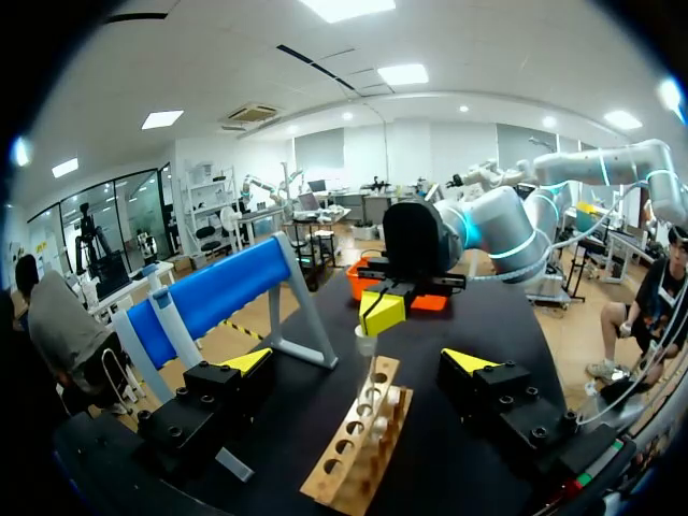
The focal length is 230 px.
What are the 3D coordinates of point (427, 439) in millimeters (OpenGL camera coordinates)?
(111, -262, -267)

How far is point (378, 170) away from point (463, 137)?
2.223 metres

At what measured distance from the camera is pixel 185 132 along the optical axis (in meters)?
2.813

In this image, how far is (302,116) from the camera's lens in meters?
3.599

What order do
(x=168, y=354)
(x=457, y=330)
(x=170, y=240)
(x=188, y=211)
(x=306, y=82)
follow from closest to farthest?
(x=168, y=354) → (x=457, y=330) → (x=306, y=82) → (x=188, y=211) → (x=170, y=240)

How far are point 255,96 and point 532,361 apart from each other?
3892mm

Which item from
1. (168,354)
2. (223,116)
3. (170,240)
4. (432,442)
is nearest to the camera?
(168,354)

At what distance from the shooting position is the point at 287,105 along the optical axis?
3.126m

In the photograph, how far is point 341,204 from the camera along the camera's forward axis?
18.331 ft

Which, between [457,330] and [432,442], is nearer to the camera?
[432,442]

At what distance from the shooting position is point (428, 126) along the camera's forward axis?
165.40 inches

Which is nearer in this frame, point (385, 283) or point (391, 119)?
point (385, 283)

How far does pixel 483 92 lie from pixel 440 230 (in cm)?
390.5

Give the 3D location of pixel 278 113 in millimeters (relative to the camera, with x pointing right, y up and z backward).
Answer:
(-1455, 2985, -3456)

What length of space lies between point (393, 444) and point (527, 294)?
218.5 cm

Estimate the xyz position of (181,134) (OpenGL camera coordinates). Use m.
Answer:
(-3.309, 2.558, -2.815)

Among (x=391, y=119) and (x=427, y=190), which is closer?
(x=427, y=190)

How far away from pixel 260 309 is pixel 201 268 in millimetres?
2278

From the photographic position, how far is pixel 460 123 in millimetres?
3956

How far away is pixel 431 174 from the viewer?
15.349 feet

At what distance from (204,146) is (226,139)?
60.0 centimetres

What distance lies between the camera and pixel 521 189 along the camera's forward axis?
386.0 centimetres

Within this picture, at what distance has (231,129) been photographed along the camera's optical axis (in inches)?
133.94
